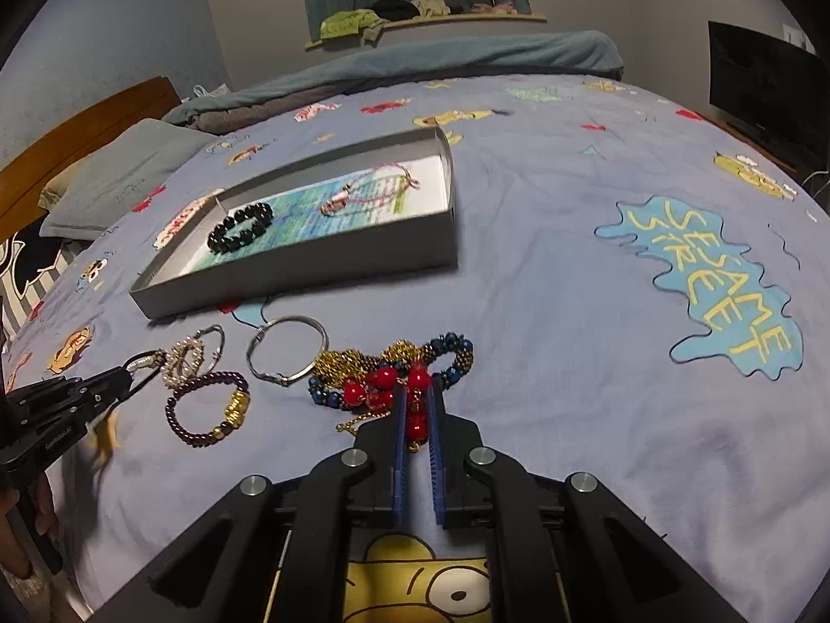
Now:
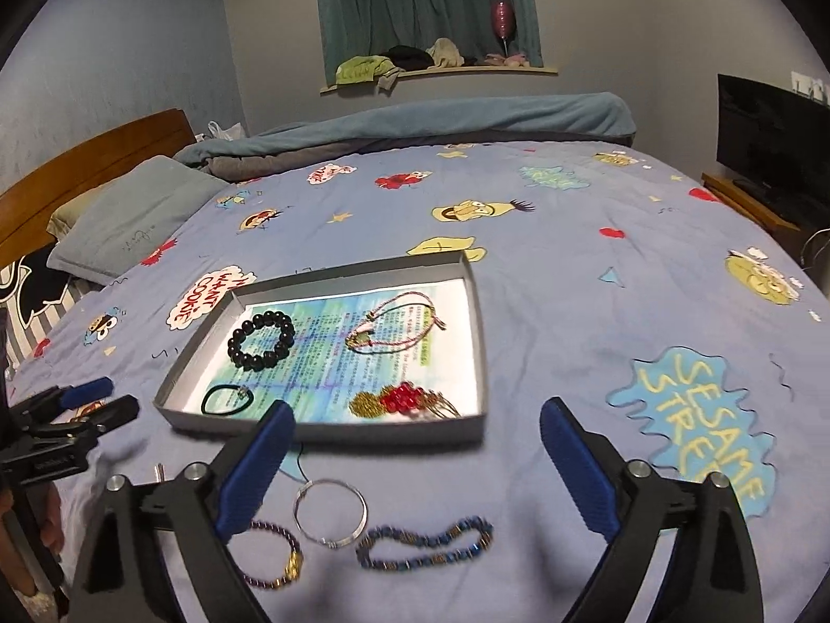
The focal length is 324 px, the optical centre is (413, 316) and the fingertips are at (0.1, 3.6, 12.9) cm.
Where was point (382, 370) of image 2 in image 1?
[355, 223]
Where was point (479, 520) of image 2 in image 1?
[455, 338]
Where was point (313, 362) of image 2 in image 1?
[288, 232]
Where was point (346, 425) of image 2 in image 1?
[307, 243]
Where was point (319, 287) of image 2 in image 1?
[299, 178]
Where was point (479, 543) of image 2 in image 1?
[456, 365]
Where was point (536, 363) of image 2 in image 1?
[513, 200]
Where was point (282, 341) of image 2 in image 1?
[259, 220]
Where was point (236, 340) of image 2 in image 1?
[217, 233]
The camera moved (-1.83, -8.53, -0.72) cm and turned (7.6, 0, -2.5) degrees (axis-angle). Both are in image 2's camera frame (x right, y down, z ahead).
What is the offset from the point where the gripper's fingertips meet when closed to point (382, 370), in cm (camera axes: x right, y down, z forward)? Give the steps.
Match in image 1: (355, 223)
Lens distortion: small
Corrected for the turn = (355, 223) rotated by (-7.6, 0, 2.5) degrees = (360, 266)
Shift in y = 266 - 370 = -104 px
Pixels from centre = 266 - 316 = -50 px
Depth = (focal length * move down - pixels from centre * move ahead) / shift = (324 * (-8.53) - (-50) * (-0.72)) / (-104) = (-2763.72 - 36) / (-104) = -2799.72 / (-104) = 26.9 cm
Right of the camera = (x - centre x) * depth / focal length = (382 - 413) * 26.9 / 324 = -2.6 cm
Down from the camera = (y - centre y) * depth / focal length = (370 - 316) * 26.9 / 324 = 4.5 cm
Offset = (right, down, depth) - fingertips = (-2.6, 4.5, 26.9) - (0.1, 3.6, 12.9) = (-2.7, 0.9, 14.0) cm
Between the fingers? no
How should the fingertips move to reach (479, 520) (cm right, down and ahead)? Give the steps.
Match in image 1: (455, 338)
Lens distortion: too large to triangulate
Depth: about 15.3 cm
Right of the camera: about 3.7 cm
Down from the camera: about 11.5 cm
Offset = (right, down, depth) - fingertips = (3.7, 11.5, 15.3) - (0.1, 3.6, 12.9) = (3.6, 7.9, 2.4) cm
Between the fingers? no
